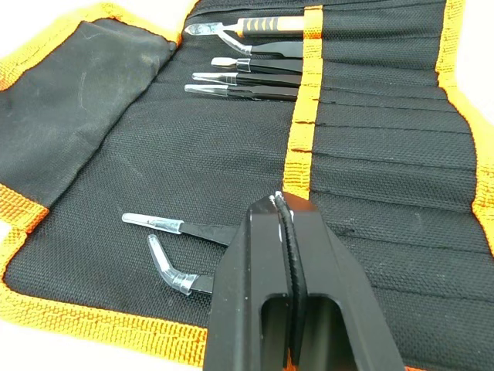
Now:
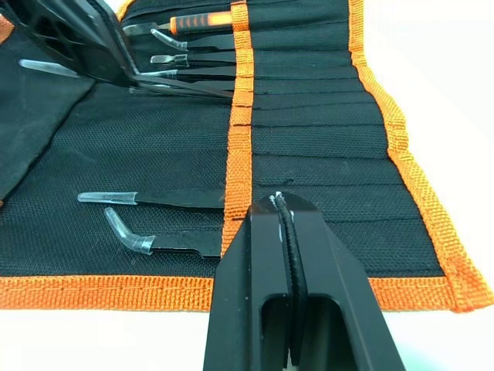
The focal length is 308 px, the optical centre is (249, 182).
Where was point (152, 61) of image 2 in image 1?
[213, 63]
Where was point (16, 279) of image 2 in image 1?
[53, 303]
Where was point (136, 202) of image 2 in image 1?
[180, 232]
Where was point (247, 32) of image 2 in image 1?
[319, 41]
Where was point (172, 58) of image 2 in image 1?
[234, 61]
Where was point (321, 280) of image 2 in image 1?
on the gripper
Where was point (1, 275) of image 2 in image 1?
[40, 296]
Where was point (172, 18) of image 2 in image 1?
[240, 20]
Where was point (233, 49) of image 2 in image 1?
[301, 58]
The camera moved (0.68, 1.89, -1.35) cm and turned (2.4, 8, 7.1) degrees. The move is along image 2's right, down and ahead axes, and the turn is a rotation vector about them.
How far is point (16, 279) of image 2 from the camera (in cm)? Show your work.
Same point in image 1: (53, 303)
Lens distortion: too large to triangulate
Depth by eye ≈ 9.8 cm
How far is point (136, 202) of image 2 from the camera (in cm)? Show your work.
Same point in image 1: (180, 232)
Lens distortion: small
With the camera's turn undone = (180, 232) rotated by (-2.4, -8, -7.1) degrees = (140, 259)
Shift in y = 259 − 202 = 57 px
Pixels from centre = 259 − 182 = 77 px
Depth = (focal length × move down − pixels from centre × move ahead) / shift = (308 × 1.89 − 77 × (-1.35)) / 57 = (582.12 − (-103.95)) / 57 = 686.07 / 57 = 12.0 cm
